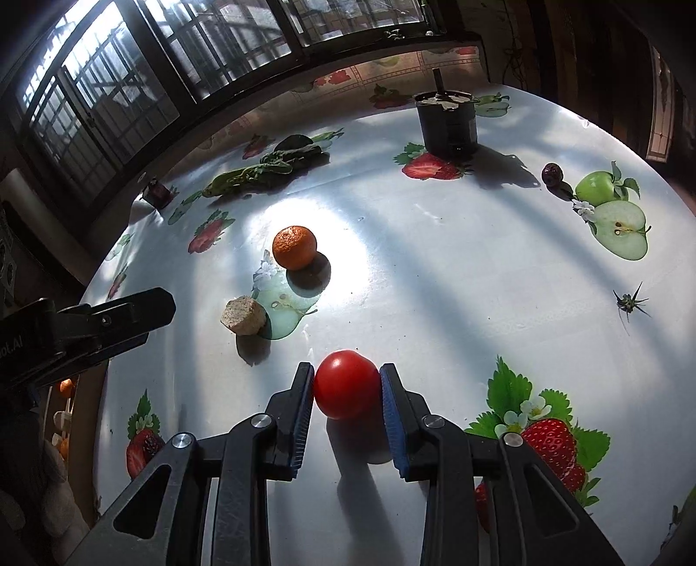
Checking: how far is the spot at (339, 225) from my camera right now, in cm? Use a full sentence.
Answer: The distance from the camera to the spot at (339, 225) is 20.7 cm.
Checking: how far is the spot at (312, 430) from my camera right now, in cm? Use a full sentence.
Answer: The distance from the camera to the spot at (312, 430) is 12.5 cm.
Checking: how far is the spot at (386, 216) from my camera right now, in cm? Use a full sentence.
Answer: The distance from the camera to the spot at (386, 216) is 19.6 cm.
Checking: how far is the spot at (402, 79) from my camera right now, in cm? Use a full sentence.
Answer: The distance from the camera to the spot at (402, 79) is 35.0 cm.
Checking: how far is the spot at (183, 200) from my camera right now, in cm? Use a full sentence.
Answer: The distance from the camera to the spot at (183, 200) is 43.3 cm.
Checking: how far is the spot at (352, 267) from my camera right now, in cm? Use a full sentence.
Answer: The distance from the camera to the spot at (352, 267) is 17.7 cm.
